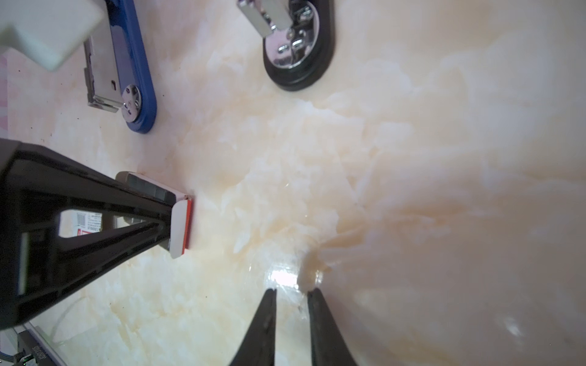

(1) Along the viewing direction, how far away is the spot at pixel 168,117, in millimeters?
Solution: Roughly 158 mm from the viewpoint.
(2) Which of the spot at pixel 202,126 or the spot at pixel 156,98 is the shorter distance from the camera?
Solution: The spot at pixel 202,126 sits closer.
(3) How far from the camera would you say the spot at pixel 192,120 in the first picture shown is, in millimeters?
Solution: 145 mm or so.
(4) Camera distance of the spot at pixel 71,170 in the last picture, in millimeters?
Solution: Around 104 mm.
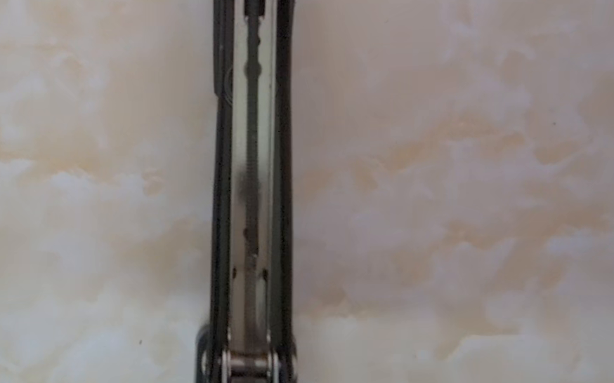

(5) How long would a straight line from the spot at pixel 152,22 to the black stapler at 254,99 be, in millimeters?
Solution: About 56 mm apart.
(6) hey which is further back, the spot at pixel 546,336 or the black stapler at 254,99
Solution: The spot at pixel 546,336 is deeper.
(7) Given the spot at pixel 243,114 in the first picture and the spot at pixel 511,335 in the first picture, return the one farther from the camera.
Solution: The spot at pixel 243,114 in the first picture lies farther out.
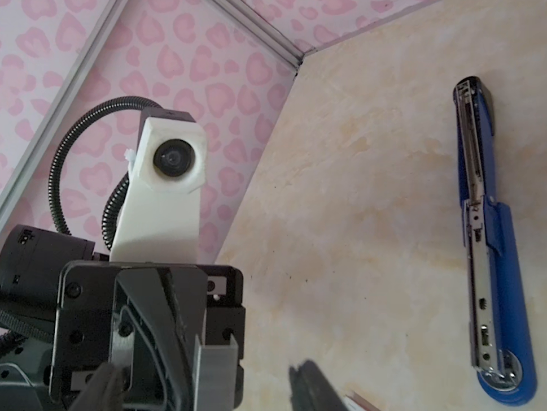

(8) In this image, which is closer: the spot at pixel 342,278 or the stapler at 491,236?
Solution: Going with the stapler at 491,236.
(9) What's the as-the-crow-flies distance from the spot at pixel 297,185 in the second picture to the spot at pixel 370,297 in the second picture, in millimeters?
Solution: About 42 mm apart.
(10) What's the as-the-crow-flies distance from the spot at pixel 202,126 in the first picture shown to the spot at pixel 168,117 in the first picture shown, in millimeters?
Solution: Best guess: 40 mm.
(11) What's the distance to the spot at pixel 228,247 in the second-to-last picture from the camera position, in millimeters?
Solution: Roughly 137 mm.
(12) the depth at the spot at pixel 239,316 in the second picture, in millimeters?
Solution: About 136 mm.
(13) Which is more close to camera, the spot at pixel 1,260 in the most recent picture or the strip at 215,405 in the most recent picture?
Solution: Looks like the strip at 215,405 in the most recent picture.
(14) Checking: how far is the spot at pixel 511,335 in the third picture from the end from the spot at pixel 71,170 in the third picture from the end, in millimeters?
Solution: The distance is about 197 mm.
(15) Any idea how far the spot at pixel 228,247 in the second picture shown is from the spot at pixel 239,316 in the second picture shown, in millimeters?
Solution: Looks like 18 mm.
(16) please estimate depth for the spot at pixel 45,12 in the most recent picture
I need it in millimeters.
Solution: Somewhere near 617 mm.
